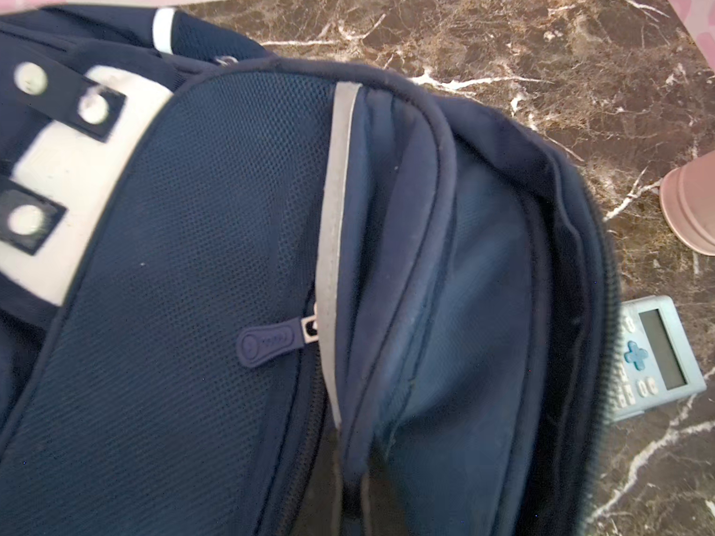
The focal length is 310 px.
To move the view from the strap seen at <346, 90> over to the grey-blue calculator seen at <657, 368>, should the camera pan right or left?
Options: left | right
right
Between the grey-blue calculator seen at <657, 368> and the strap seen at <346, 90>, which would max() with key set to pixel x return, the strap seen at <346, 90> or the grey-blue calculator seen at <657, 368>?
Options: the grey-blue calculator | the strap
the grey-blue calculator
If this photo were turned upside down, which would then appear higher in it: the grey-blue calculator seen at <657, 368> or the strap seen at <346, 90>?
Options: the grey-blue calculator | the strap
the grey-blue calculator
